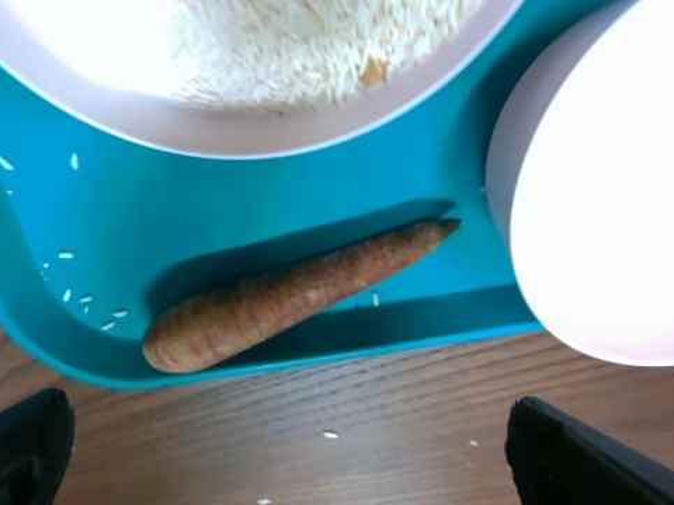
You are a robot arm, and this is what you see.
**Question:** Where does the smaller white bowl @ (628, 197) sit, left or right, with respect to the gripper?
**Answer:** right

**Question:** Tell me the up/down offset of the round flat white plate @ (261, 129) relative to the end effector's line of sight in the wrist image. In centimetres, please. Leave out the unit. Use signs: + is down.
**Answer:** -4

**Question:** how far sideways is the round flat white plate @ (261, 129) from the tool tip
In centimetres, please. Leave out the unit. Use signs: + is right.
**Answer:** -1

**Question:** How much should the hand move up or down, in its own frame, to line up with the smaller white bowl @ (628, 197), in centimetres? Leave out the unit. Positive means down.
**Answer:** -2

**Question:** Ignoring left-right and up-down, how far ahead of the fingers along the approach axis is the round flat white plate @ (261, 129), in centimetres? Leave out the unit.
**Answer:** 8

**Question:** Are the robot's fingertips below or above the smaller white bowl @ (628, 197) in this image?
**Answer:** below

